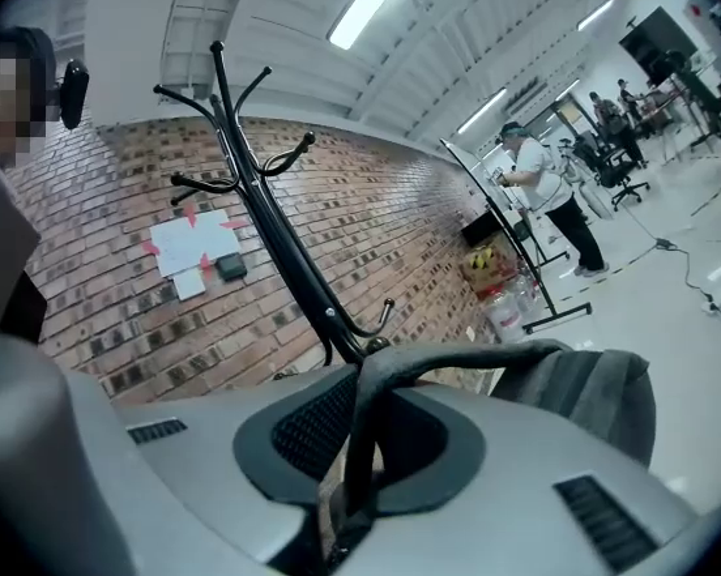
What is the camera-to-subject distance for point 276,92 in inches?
42.79

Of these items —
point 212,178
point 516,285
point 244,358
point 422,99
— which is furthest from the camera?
point 422,99

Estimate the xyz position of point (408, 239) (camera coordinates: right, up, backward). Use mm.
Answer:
(322, 324, -1276)

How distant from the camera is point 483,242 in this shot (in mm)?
1673

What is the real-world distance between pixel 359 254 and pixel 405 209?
71.5cm

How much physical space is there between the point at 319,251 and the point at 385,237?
0.474 meters

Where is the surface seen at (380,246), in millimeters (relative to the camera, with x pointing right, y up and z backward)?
(115, 237, -1096)

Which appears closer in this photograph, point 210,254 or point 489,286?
point 210,254

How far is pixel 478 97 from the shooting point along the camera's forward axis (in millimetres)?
1997

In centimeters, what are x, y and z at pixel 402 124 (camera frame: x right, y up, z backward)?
(61.2, 239.0, -229.2)

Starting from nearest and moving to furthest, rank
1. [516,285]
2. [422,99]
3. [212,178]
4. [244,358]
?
[244,358]
[212,178]
[516,285]
[422,99]

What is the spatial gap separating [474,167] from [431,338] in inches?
56.01

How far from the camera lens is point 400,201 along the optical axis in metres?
1.432

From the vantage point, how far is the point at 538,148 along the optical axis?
3.159ft

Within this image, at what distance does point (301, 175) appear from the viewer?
0.957m

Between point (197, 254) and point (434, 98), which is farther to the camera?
point (434, 98)

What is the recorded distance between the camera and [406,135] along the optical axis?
256.3cm

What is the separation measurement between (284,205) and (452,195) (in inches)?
93.67

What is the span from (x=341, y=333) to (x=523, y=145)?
196.8cm

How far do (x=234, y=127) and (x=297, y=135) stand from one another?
3.519 ft

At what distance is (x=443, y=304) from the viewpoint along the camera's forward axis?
1211 millimetres

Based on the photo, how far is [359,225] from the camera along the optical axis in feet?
3.482

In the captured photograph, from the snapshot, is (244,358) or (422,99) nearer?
(244,358)
